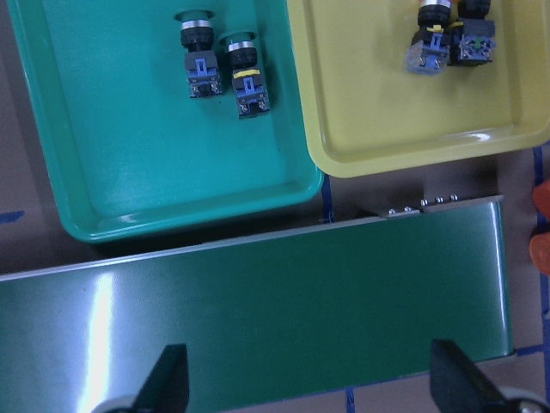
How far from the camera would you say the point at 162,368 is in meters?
0.125

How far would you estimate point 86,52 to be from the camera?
374 millimetres

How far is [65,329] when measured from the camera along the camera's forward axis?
337 millimetres

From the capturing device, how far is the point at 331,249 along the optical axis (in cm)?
35.0

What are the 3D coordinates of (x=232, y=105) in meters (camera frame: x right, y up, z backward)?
(-0.044, 0.100, -0.395)

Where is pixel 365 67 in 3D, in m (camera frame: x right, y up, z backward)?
(0.089, 0.139, -0.401)

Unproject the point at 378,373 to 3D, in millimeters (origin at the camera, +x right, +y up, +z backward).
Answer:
(93, -153, -366)

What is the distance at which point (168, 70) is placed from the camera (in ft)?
1.265

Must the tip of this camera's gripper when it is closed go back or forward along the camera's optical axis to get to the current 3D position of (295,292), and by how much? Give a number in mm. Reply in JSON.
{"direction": "forward", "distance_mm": 191}

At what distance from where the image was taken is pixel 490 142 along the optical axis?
393 millimetres

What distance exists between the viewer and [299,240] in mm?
346

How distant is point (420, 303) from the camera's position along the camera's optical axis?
1.191 ft

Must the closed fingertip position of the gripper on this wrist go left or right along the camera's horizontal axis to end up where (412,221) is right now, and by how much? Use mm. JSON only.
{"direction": "right", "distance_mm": 108}

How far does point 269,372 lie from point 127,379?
0.405 feet

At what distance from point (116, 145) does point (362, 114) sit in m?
0.245

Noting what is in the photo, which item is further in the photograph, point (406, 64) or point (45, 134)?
point (406, 64)

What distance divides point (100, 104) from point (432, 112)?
330mm

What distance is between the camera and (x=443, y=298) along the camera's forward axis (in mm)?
365

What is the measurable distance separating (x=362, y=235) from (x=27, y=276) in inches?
11.16

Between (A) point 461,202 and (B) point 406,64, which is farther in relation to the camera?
(B) point 406,64

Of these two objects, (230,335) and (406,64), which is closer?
(230,335)

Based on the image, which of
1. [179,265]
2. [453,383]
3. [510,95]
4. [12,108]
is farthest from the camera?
[510,95]

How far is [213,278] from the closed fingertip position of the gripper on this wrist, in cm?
19.5

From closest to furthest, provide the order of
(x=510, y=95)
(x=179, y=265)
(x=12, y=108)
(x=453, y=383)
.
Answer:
1. (x=453, y=383)
2. (x=179, y=265)
3. (x=12, y=108)
4. (x=510, y=95)

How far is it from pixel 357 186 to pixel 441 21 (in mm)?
172

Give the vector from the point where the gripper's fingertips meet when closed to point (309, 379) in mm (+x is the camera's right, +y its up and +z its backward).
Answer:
(18, -99, -200)

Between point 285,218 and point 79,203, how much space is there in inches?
7.88
